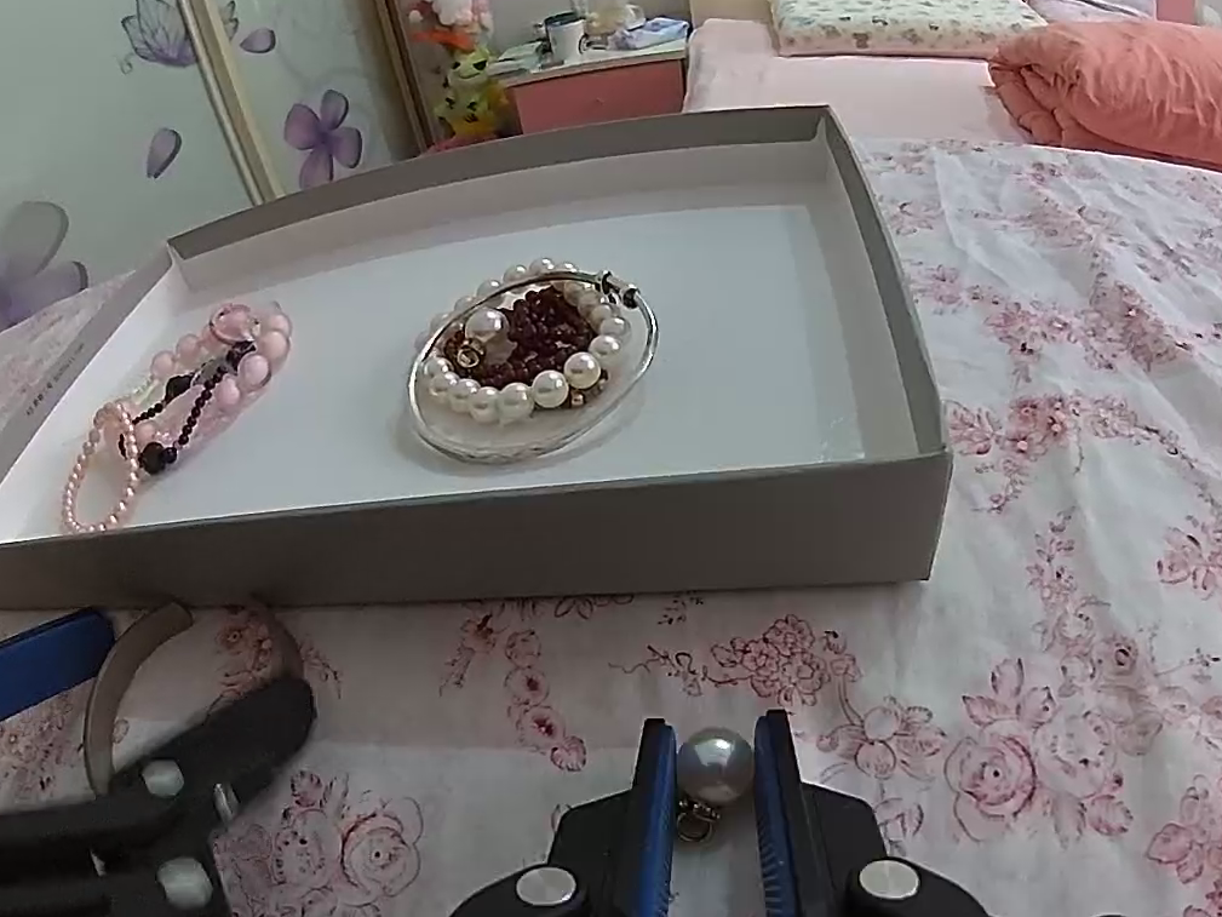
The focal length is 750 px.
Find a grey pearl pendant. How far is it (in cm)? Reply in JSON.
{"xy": [713, 763], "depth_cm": 11.9}
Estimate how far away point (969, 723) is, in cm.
12.9
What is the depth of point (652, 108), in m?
1.646
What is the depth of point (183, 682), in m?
0.150
